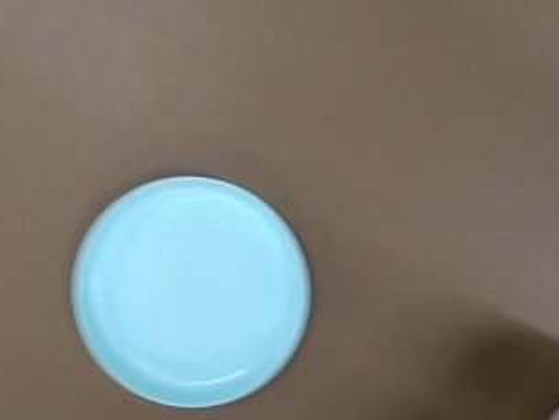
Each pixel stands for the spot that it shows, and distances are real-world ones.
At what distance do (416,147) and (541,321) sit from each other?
17.7 cm

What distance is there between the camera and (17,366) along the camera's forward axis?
0.577 meters

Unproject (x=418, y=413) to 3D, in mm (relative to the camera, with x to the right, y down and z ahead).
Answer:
(115, 169, 590)

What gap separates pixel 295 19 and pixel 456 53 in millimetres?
132

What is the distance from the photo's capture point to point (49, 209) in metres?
0.569

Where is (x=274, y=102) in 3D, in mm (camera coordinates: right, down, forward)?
(-5, -87, 569)

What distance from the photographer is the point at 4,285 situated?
22.53 inches

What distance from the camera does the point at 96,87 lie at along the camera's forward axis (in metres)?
0.564

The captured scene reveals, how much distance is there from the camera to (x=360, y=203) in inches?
22.70

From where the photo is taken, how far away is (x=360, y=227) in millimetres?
578

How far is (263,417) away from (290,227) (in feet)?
0.529

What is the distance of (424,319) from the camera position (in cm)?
58.5

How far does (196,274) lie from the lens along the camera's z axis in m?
0.568

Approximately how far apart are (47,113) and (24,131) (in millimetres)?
25

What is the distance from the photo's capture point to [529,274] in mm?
585

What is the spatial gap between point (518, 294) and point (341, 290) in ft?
0.477

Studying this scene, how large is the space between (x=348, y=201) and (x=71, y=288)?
239 mm

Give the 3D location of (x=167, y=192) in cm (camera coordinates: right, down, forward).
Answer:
(-9.0, -1.4, 55.9)
